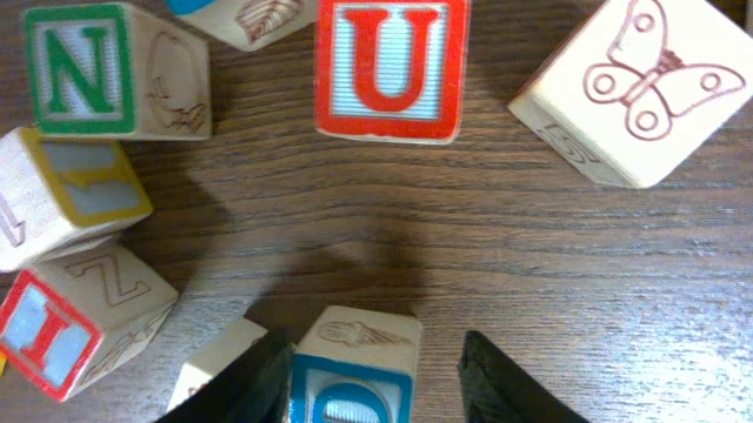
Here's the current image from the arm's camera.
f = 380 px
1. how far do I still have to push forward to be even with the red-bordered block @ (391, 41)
1.2 centimetres
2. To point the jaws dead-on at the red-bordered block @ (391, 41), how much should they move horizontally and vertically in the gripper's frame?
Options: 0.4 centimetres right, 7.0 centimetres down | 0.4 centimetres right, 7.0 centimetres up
0.4 centimetres right, 7.0 centimetres up
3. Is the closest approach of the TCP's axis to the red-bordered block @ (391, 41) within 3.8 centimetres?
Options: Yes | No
No
